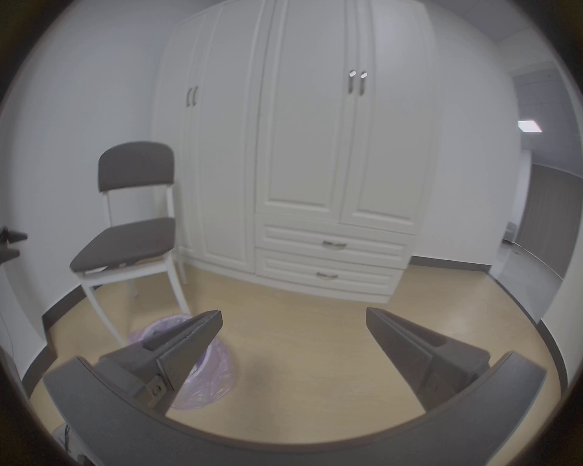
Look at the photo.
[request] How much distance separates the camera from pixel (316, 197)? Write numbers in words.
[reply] sixty-seven centimetres
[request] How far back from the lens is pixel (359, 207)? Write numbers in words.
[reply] sixty-four centimetres
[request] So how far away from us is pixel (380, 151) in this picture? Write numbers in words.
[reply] fifty-four centimetres
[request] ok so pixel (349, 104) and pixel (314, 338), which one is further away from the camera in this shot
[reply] pixel (314, 338)
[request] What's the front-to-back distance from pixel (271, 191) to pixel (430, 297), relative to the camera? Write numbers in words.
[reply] fourteen centimetres
